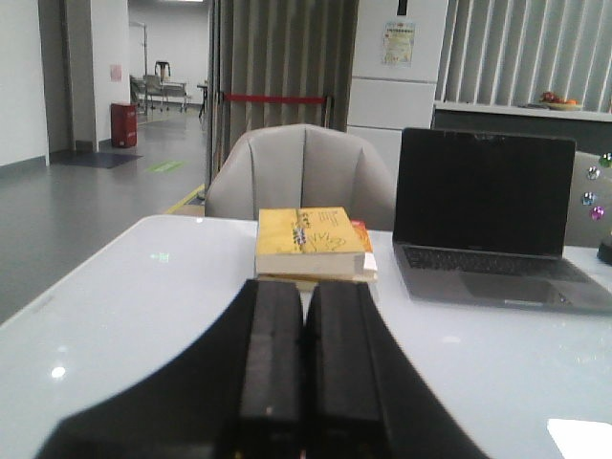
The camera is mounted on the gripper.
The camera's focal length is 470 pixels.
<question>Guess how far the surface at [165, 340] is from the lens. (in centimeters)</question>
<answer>Roughly 50.6 centimeters</answer>
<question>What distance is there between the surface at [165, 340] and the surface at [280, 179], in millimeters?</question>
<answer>Roughly 735 millimeters</answer>
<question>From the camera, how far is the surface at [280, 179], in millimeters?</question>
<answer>Roughly 1203 millimeters</answer>
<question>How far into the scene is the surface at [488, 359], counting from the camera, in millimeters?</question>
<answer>Roughly 511 millimeters</answer>
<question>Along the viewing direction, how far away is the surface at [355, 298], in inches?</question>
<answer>Roughly 4.2 inches</answer>
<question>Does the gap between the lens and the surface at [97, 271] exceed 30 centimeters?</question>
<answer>Yes</answer>
